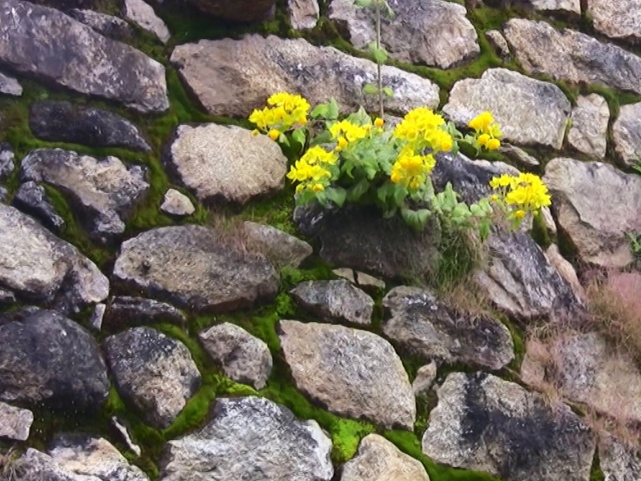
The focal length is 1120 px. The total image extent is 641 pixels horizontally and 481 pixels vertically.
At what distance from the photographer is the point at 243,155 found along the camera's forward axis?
117 inches

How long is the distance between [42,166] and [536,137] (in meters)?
1.54

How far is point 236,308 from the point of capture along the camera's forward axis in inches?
107

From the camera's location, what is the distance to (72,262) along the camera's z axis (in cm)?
260

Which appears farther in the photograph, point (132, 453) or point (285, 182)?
point (285, 182)

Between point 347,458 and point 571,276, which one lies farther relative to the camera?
point 571,276

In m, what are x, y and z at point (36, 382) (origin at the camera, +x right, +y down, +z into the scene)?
(-0.59, 0.30, 2.37)

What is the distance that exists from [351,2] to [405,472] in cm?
148

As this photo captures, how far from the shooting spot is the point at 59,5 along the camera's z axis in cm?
294

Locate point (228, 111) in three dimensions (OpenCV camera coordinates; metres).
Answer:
(-0.25, -0.35, 3.06)

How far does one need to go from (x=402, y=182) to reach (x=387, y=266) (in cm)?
23

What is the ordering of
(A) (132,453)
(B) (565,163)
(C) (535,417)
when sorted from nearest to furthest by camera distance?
(A) (132,453)
(C) (535,417)
(B) (565,163)

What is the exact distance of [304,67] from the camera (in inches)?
127

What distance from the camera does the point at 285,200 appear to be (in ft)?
9.85

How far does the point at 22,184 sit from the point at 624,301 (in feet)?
5.47

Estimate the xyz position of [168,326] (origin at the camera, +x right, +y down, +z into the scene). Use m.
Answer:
(-0.35, 0.20, 2.60)

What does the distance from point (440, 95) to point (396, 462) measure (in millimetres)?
1232

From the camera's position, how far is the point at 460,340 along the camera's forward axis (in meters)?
2.91

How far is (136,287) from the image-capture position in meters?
2.65

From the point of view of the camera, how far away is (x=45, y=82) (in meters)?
2.81

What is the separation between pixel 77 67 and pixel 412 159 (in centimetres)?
87

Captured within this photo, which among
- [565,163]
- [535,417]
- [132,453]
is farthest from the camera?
[565,163]

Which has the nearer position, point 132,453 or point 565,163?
point 132,453
